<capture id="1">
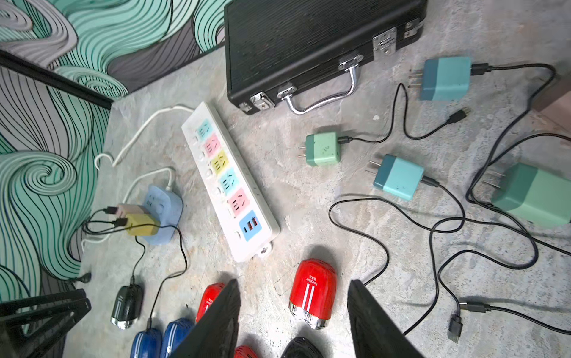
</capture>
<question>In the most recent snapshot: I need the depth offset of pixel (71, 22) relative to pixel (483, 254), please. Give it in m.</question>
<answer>~0.248 meters.</answer>
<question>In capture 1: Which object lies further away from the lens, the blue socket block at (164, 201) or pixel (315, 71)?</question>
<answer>The blue socket block at (164, 201).</answer>
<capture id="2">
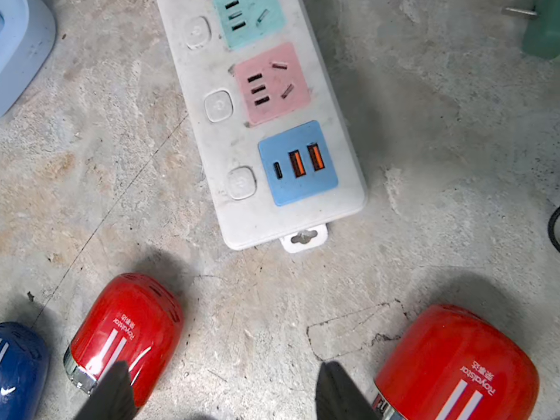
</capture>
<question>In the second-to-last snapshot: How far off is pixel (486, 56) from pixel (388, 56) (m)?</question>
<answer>~0.113 meters.</answer>
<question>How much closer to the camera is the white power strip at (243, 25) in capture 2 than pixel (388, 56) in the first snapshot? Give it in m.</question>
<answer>0.092 meters.</answer>
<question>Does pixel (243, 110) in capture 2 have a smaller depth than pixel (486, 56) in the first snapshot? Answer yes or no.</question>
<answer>Yes.</answer>
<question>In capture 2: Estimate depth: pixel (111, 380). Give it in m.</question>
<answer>~0.086 meters.</answer>
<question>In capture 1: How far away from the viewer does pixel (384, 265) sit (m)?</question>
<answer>~0.250 meters.</answer>
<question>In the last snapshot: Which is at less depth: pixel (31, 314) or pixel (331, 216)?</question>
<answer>Pixel (331, 216).</answer>
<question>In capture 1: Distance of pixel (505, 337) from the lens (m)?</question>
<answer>~0.195 meters.</answer>
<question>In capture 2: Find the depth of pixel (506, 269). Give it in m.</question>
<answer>~0.228 meters.</answer>
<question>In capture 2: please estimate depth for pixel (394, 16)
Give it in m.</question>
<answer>~0.229 meters.</answer>
